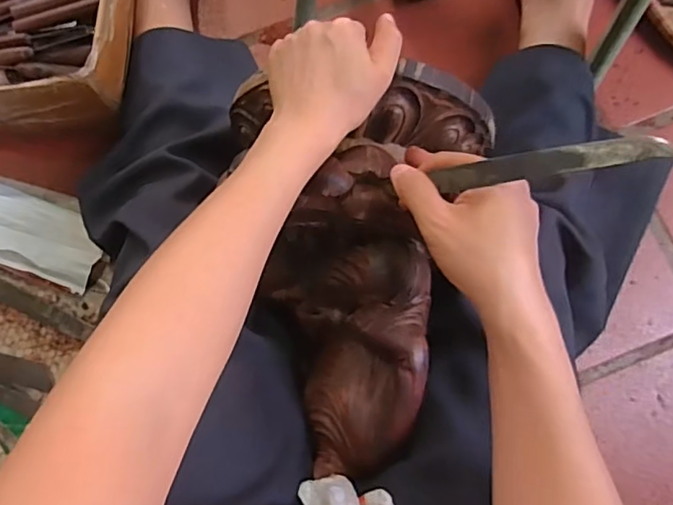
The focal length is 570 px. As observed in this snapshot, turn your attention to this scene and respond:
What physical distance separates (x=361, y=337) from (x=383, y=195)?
12.5 centimetres

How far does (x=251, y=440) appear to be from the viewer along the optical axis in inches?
17.30

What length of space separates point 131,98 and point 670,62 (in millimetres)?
620

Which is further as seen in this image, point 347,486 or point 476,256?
point 347,486

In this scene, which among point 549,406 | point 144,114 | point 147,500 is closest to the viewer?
point 147,500

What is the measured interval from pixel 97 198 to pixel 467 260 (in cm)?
37.1

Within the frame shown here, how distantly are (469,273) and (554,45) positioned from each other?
41.8cm

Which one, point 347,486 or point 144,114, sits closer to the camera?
point 347,486

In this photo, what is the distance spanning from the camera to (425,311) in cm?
47.1

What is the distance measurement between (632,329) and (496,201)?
39.9 centimetres

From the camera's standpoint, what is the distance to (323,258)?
1.511ft

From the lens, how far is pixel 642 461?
632 mm

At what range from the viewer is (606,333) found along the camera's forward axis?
64.5cm

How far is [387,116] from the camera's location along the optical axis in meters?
0.425

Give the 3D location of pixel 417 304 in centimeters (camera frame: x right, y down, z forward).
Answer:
(6.2, 3.9, 45.7)

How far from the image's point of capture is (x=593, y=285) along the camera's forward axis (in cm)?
56.8

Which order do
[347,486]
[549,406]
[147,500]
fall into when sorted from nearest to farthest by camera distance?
[147,500]
[549,406]
[347,486]

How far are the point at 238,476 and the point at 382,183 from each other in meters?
0.234

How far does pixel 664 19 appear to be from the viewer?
0.677 metres

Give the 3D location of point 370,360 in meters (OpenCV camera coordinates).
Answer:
(0.025, 0.087, 0.475)

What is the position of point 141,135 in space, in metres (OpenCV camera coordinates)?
(-0.193, -0.116, 0.535)

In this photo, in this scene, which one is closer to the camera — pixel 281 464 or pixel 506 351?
pixel 506 351

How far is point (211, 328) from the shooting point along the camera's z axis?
0.975ft
